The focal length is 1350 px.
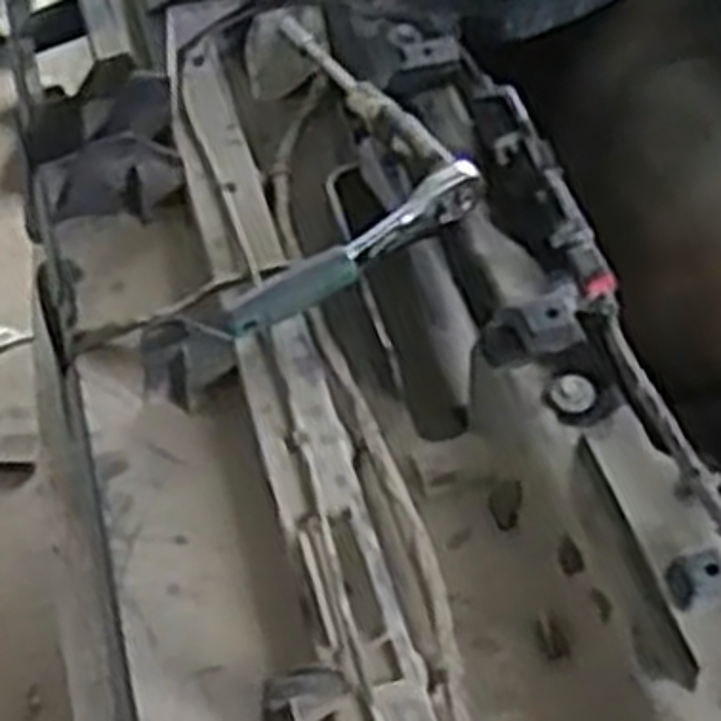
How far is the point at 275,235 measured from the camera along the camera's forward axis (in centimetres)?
69.7

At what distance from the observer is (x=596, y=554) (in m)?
0.561

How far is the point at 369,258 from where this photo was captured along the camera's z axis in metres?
0.655

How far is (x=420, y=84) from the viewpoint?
740 millimetres

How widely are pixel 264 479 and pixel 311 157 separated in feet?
0.689

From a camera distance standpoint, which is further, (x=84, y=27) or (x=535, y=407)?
(x=84, y=27)

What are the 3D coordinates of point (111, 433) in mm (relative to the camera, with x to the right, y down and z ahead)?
(-116, 34, 626)

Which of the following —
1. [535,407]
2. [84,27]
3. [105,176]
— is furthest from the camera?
[84,27]

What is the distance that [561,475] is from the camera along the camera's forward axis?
583mm

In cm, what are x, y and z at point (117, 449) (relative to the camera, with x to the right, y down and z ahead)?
(-11.2, 4.0, 62.1)

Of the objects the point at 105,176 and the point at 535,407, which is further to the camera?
the point at 105,176

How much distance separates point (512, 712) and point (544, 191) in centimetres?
26.2

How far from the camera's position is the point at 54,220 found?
704 mm

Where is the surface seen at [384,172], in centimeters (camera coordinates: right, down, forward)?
(1.4, -11.4, 81.5)

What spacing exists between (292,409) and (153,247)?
14.5cm

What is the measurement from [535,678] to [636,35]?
0.560 m

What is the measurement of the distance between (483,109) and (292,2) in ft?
0.548

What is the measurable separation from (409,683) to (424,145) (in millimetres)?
276

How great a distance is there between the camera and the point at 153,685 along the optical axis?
0.551 meters

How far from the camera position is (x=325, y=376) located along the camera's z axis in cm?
64.5

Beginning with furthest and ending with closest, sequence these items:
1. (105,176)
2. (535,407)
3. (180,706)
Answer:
1. (105,176)
2. (535,407)
3. (180,706)

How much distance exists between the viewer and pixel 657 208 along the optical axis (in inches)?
34.50
